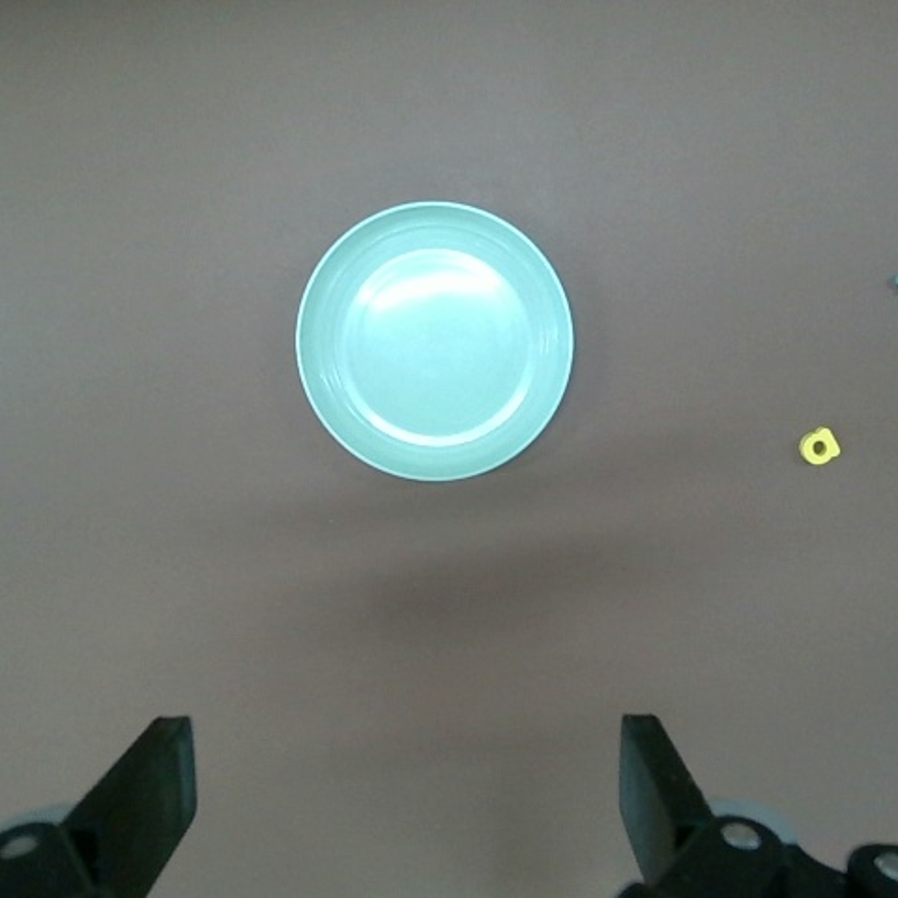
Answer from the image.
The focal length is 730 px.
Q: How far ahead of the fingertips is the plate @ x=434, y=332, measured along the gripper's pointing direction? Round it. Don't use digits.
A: thirty-eight centimetres
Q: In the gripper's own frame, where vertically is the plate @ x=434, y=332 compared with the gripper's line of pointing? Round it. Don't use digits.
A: twelve centimetres up
